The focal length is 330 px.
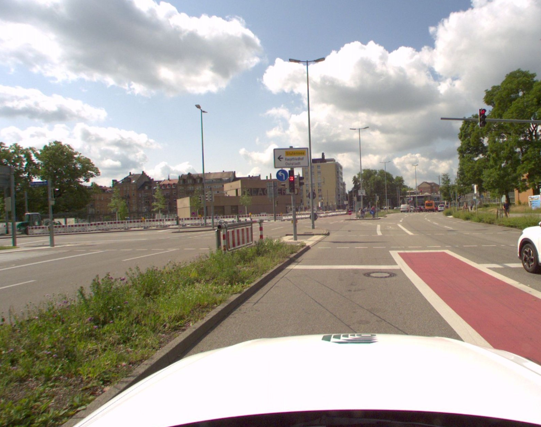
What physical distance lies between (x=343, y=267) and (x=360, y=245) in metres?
4.99

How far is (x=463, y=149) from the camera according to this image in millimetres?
47911

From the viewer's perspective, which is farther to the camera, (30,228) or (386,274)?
(30,228)

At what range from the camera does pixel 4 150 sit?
297 ft

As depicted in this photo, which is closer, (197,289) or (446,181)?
(197,289)

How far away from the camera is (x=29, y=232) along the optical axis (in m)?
46.2

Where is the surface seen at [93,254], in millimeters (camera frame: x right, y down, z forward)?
(-6510, 1551, 14563)

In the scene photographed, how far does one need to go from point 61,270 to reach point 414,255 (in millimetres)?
10053

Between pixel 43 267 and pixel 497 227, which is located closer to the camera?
pixel 43 267

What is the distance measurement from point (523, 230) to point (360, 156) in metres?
37.7

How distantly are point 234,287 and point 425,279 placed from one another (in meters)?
3.73

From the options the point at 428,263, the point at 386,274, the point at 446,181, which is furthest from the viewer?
the point at 446,181

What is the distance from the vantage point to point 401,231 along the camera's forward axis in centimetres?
2050

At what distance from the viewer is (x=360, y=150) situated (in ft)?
141

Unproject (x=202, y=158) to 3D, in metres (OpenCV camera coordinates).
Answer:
(-6.71, -5.63, 37.10)

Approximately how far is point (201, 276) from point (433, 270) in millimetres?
5249

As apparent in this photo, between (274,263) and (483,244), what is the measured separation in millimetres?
8581

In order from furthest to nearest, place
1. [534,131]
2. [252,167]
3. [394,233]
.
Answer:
[534,131] → [394,233] → [252,167]

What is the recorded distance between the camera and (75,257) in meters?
14.0

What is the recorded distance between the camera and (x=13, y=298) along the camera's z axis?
7.16 meters

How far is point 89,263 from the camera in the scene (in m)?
11.7

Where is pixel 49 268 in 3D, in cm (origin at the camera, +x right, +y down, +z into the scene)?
(-617, 155, 1130)

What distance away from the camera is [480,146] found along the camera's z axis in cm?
4550
